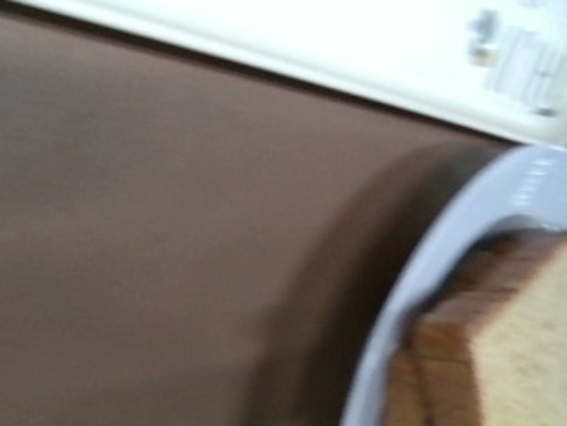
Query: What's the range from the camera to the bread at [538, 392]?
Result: 26.2 centimeters
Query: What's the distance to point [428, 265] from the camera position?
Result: 25.3 centimeters
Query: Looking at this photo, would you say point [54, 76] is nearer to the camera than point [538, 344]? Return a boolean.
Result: True
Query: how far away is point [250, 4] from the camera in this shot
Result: 20.4 centimeters
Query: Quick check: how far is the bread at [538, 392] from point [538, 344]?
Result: 1.8 centimeters
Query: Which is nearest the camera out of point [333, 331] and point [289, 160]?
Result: Point [289, 160]
